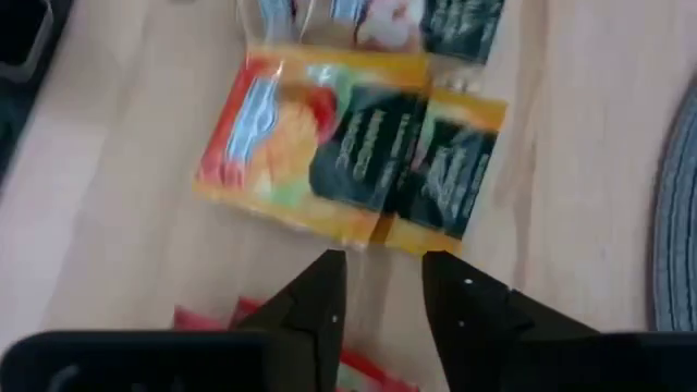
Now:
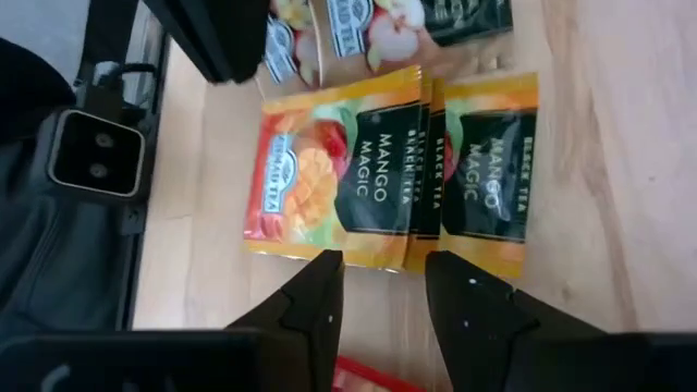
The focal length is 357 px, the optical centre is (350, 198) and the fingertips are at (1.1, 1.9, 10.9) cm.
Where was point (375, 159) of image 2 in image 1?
[362, 133]
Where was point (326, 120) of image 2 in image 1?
[318, 80]
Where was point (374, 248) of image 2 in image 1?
[341, 219]
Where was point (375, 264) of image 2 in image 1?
[339, 233]
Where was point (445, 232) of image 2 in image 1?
[398, 215]
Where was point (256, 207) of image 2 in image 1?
[218, 148]
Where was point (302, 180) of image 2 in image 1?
[279, 134]
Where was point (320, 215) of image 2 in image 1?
[291, 174]
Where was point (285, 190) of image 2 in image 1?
[257, 139]
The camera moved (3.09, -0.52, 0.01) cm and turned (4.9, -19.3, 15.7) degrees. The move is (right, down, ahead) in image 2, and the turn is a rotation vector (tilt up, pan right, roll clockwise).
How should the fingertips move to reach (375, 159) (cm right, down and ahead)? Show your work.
Same point in image 1: (362, 133)
Lens distortion: small
Without the rotation = (362, 133) rotated by (-4.9, 19.3, -15.7) degrees = (471, 143)
Disparity in x = 471 - 375 = 96 px
Pixels from centre = 471 - 350 = 121 px
Depth = (focal length * move right - pixels from centre * move ahead) / disparity = (357 * 3.09 - 121 * 0.01) / 96 = (1103.13 - 1.21) / 96 = 1101.92 / 96 = 11.5 cm
Right of the camera = (x - centre x) * depth / focal length = (375 - 350) * 11.5 / 357 = 0.8 cm
Down from the camera = (y - centre y) * depth / focal length = (159 - 198) * 11.5 / 357 = -1.3 cm
Offset = (right, down, depth) - fingertips = (0.8, -1.3, 11.5) - (1.1, 1.9, 10.9) = (-0.3, -3.2, 0.6) cm
Is that point where the fingertips would close? no
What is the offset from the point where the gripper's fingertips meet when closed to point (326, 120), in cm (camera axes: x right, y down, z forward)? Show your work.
Same point in image 1: (318, 80)
Lens distortion: small
Without the rotation = (318, 80) rotated by (-4.9, 19.3, -15.7) degrees = (411, 108)
Disparity in x = 411 - 326 = 85 px
Pixels from centre = 411 - 350 = 61 px
Depth = (focal length * move right - pixels from centre * move ahead) / disparity = (357 * 3.09 - 61 * 0.01) / 85 = (1103.13 - 0.61) / 85 = 1102.52 / 85 = 13.0 cm
Right of the camera = (x - centre x) * depth / focal length = (326 - 350) * 13.0 / 357 = -0.9 cm
Down from the camera = (y - centre y) * depth / focal length = (120 - 198) * 13.0 / 357 = -2.8 cm
Offset = (right, down, depth) - fingertips = (-0.9, -2.8, 13.0) - (1.1, 1.9, 10.9) = (-2.0, -4.7, 2.1) cm
Is that point where the fingertips would close? no
